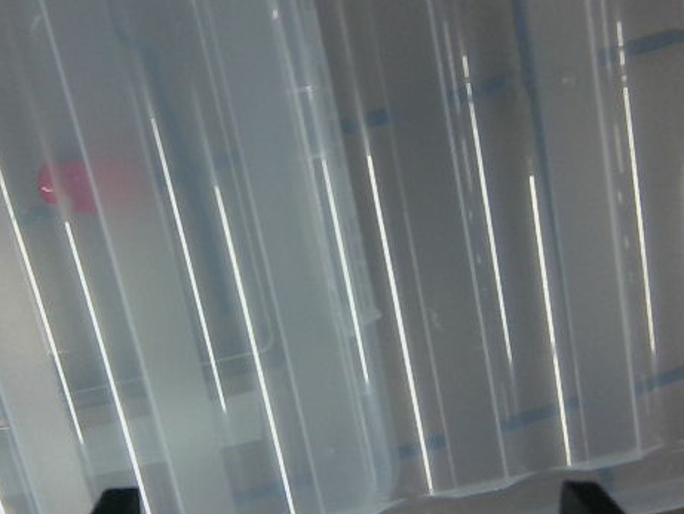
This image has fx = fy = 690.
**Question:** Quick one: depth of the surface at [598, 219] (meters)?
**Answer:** Roughly 0.486 meters.

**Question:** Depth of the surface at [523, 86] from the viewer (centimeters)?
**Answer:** Approximately 45.8 centimeters.

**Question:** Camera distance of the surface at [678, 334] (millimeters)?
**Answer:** I'd estimate 513 millimeters.

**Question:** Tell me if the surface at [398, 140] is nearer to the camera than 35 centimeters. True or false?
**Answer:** false

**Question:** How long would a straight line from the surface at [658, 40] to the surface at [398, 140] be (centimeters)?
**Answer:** Looks like 18.4 centimeters.

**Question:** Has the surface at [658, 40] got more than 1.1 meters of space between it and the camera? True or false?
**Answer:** false

